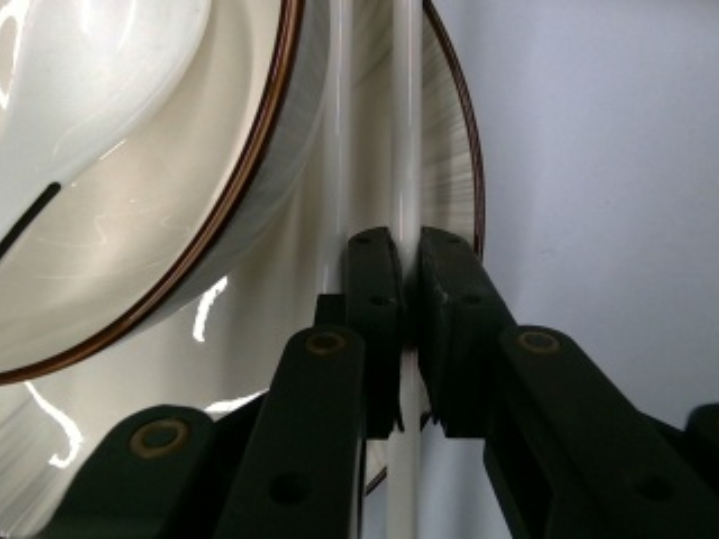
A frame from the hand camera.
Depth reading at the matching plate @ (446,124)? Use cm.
I'd estimate 10.3 cm.
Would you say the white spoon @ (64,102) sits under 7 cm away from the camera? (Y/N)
N
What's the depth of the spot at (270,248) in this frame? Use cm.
13.5 cm.
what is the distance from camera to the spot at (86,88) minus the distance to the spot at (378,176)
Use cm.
The spot at (86,88) is farther by 2.7 cm.
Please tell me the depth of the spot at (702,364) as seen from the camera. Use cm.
The spot at (702,364) sits about 12.4 cm away.
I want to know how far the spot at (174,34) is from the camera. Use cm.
Looks like 12.8 cm.
